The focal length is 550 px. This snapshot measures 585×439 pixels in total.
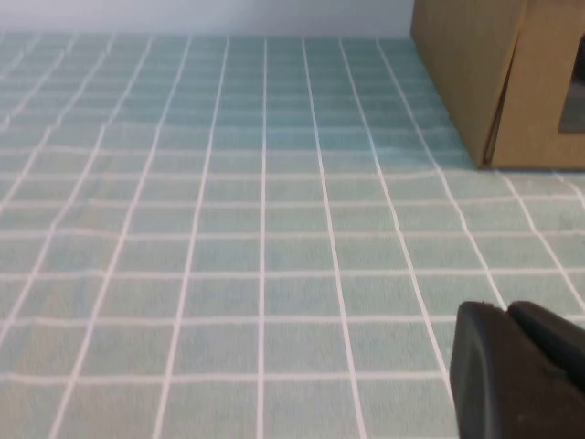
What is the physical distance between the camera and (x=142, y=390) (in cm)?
28.0

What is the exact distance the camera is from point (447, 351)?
304 millimetres

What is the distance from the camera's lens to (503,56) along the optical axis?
0.41 meters

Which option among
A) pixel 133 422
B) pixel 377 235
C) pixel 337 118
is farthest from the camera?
pixel 337 118

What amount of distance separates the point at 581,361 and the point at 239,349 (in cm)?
23.3

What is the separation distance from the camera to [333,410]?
272 millimetres

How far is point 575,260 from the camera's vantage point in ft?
1.21

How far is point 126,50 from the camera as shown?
67.9 centimetres

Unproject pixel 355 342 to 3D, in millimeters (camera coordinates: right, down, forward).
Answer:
(38, 65, 308)

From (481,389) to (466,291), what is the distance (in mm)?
285

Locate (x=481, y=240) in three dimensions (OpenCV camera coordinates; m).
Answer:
(0.135, 0.010, 0.385)

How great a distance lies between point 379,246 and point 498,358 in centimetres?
29.7

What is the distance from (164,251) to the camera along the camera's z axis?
0.37 meters

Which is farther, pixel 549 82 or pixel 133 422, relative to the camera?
pixel 549 82

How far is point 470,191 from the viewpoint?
1.429ft

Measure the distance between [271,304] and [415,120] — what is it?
28.9 cm

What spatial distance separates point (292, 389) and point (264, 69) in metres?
0.45

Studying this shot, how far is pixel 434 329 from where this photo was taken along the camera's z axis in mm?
317

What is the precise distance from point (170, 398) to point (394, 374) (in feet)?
0.38

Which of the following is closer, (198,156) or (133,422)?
(133,422)

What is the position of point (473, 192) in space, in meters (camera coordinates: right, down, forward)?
(0.146, -0.026, 0.434)

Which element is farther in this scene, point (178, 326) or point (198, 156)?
point (198, 156)

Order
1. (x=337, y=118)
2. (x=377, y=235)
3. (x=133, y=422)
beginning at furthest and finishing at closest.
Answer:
(x=337, y=118), (x=377, y=235), (x=133, y=422)
